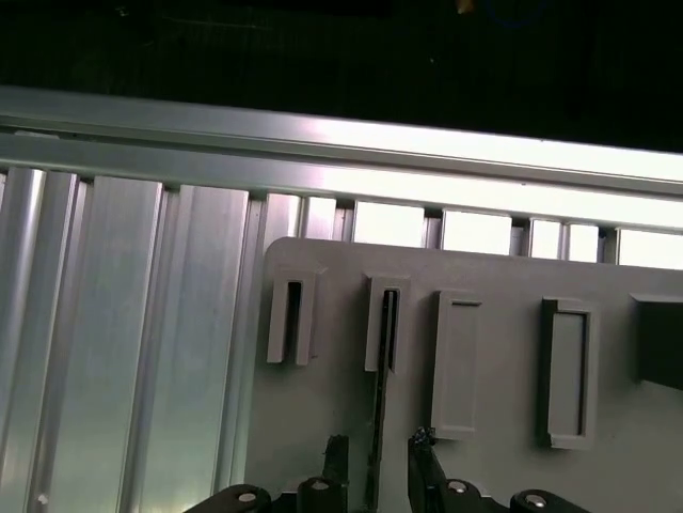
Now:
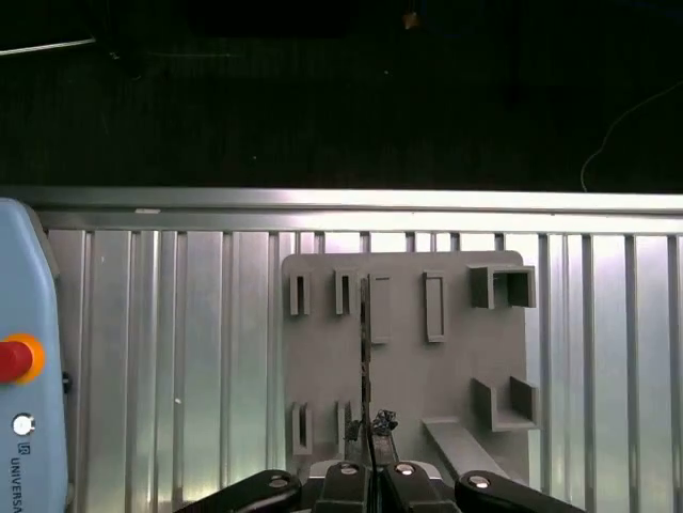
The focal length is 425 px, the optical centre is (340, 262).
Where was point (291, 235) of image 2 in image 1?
[292, 201]
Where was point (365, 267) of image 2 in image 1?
[430, 277]
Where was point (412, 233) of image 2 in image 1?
[524, 220]
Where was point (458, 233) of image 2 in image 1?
[614, 228]
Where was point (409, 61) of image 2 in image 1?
[461, 51]
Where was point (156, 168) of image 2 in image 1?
hidden
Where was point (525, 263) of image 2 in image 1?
out of view
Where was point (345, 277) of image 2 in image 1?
[391, 293]
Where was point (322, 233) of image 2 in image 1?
[352, 203]
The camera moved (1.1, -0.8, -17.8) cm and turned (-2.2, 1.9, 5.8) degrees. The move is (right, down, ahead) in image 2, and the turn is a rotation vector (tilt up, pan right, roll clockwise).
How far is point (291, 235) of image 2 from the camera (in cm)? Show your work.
In image 1: (292, 201)
Lens distortion: small
Without the rotation = (292, 201) rotated by (2.2, -1.9, -5.8) degrees = (271, 190)
Parallax in y = 190 - 235 = -45 px
Pixels from centre = 190 - 262 = -72 px
Depth = (focal length · move down - pixels from centre · move ahead) / parallax = (425 · (-0.8) - (-72) · (-17.8)) / (-45) = (-340 - 1281.6) / (-45) = -1621.6 / (-45) = 36.0 cm
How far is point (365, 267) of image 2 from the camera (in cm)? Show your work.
In image 1: (430, 277)
Lens distortion: small
Without the rotation = (430, 277) rotated by (2.2, -1.9, -5.8) degrees = (416, 252)
Parallax in x = 416 - 365 = 51 px
Pixels from centre = 416 - 340 = 76 px
Depth = (focal length · move right - pixels from centre · move ahead) / parallax = (425 · 1.1 - 76 · (-17.8)) / 51 = (467.5 - (-1352.8)) / 51 = 1820.3 / 51 = 35.7 cm
